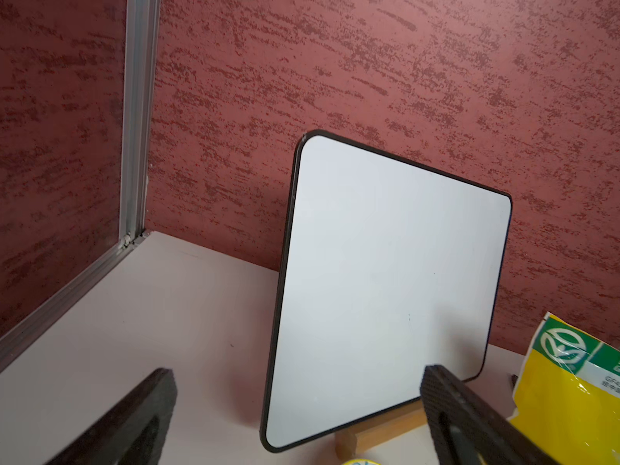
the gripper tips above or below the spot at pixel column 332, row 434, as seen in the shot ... above
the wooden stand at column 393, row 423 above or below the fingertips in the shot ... below
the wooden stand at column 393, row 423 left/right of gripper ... right
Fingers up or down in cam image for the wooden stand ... down
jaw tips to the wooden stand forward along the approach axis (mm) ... 123
